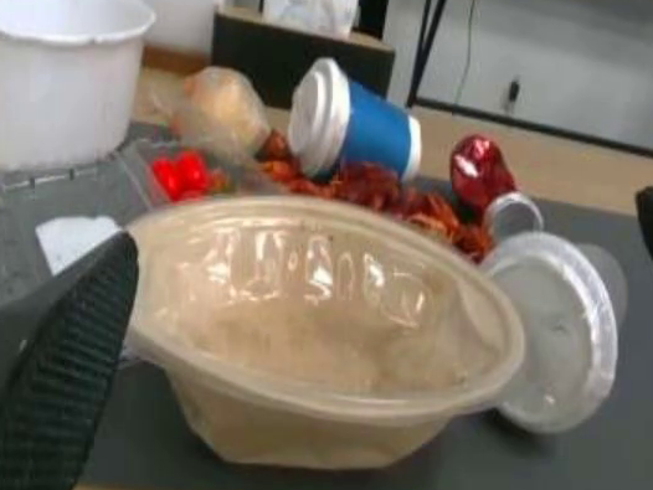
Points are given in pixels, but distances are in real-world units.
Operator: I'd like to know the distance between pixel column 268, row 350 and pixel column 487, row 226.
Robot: That's roughly 0.246 meters.
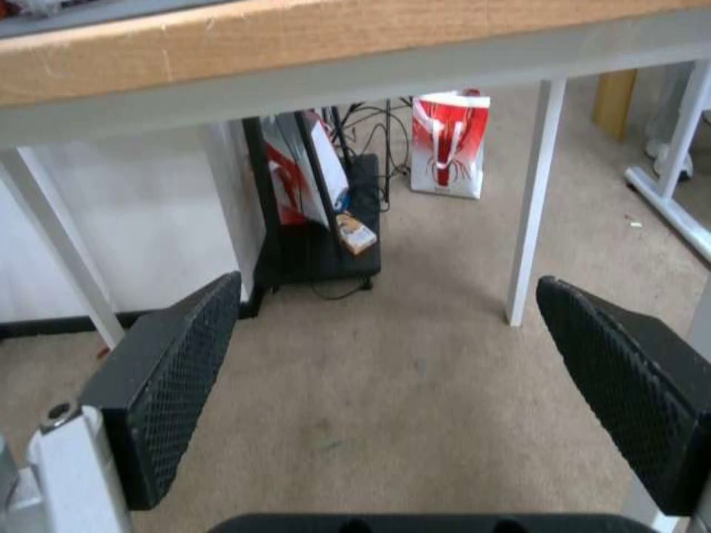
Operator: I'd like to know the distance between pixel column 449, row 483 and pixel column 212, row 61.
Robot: That's roughly 0.752 meters.
